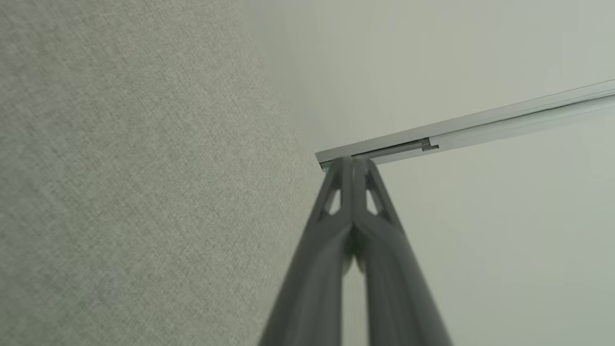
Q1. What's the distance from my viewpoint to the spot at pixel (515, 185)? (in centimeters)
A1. About 69.2 centimetres.

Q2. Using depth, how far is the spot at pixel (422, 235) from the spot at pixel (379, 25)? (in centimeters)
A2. About 49.0 centimetres.

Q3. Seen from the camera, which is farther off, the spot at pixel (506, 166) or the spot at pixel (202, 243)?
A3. The spot at pixel (506, 166).

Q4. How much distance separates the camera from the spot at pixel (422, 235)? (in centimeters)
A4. About 82.8 centimetres.

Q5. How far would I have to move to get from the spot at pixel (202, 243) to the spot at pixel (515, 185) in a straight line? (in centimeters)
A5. About 67.9 centimetres.

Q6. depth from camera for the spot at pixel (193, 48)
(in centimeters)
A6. About 26.0 centimetres.

